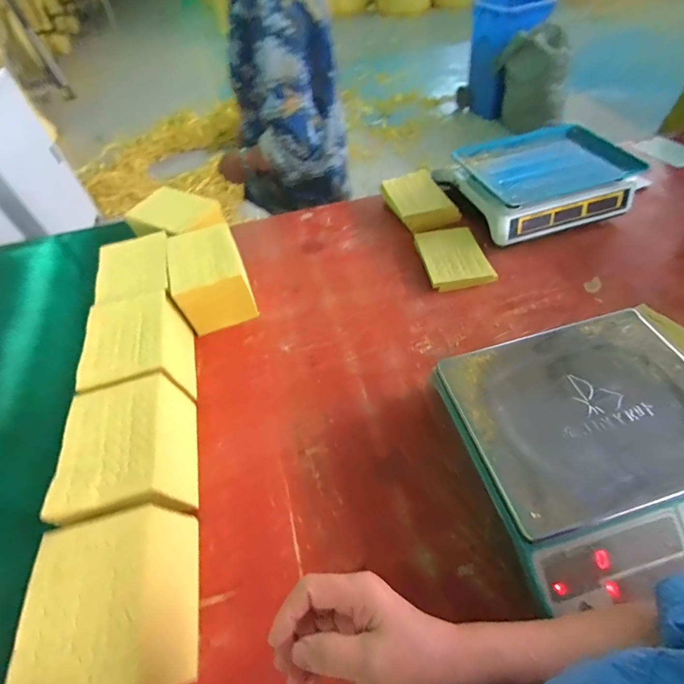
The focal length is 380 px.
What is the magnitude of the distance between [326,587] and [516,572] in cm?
25.9

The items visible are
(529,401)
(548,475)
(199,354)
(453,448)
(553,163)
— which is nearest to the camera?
(548,475)

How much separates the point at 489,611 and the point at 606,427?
9.61 inches

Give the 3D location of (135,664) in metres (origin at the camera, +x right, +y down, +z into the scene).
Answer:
(-0.180, 0.282, 0.331)

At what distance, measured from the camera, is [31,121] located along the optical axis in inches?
80.11

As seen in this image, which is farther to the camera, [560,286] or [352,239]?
[352,239]

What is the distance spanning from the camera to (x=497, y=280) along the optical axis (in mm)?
716

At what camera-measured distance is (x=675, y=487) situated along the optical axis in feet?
1.254

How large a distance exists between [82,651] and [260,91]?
1038 millimetres

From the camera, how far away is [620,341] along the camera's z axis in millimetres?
492

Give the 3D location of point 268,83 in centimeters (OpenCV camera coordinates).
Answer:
(-17.1, -60.0, 87.6)

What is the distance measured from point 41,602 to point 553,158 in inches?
42.33

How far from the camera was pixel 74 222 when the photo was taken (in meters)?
2.295

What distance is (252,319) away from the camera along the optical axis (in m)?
0.706

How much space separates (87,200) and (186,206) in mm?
2091

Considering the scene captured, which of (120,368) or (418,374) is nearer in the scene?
(120,368)

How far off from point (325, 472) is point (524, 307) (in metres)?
0.454

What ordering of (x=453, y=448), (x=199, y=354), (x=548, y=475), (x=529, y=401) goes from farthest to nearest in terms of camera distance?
(x=199, y=354)
(x=453, y=448)
(x=529, y=401)
(x=548, y=475)

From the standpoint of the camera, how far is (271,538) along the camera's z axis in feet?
1.576

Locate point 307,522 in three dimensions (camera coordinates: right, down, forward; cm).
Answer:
(-4.4, 23.3, 48.6)

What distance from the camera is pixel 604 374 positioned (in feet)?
1.528

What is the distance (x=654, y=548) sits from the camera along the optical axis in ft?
1.266

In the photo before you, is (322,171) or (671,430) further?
(322,171)
